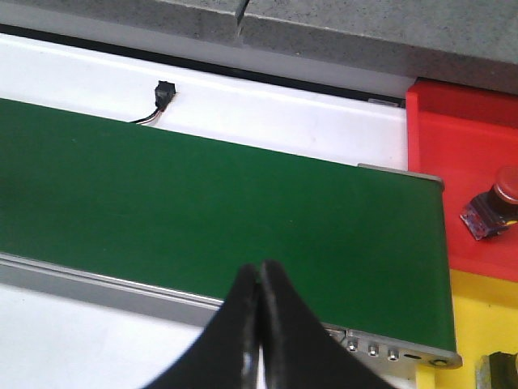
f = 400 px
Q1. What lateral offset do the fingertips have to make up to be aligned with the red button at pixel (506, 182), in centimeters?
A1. Right by 21.6 cm.

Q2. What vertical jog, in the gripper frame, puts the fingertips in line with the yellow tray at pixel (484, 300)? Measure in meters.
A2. Down by 0.155 m.

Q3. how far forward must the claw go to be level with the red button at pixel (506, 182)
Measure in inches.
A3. 9.3 in.

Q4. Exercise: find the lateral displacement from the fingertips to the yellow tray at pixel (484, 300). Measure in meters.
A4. Right by 0.202 m.

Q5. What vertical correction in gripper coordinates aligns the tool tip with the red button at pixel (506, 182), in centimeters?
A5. Down by 5.2 cm.

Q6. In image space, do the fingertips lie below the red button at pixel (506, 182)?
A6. Yes.

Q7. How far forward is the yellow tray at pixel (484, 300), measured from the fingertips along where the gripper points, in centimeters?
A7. 20.9 cm.

